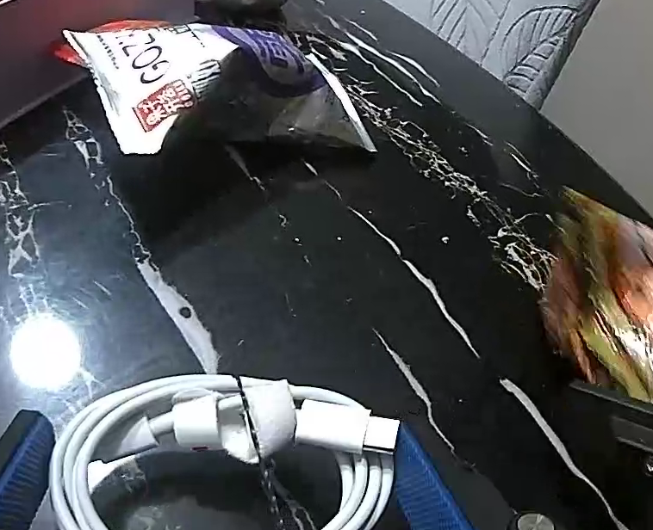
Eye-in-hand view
Of pixel [108, 366] and pixel [236, 197], the more distant from the viewpoint is pixel [236, 197].
Pixel [377, 483] is at a depth of 114 millimetres.
The scene depth at pixel [314, 426] is 115 millimetres.
The image puts pixel [456, 354] at a depth of 178 millimetres.
A straight line from pixel [377, 483] to pixel [314, 426] would be 20 millimetres long.
Given pixel [171, 150] and pixel [188, 37], the farther one from the lens is pixel [171, 150].
Between pixel [188, 37] and pixel [171, 150], the distance is 51 millimetres.
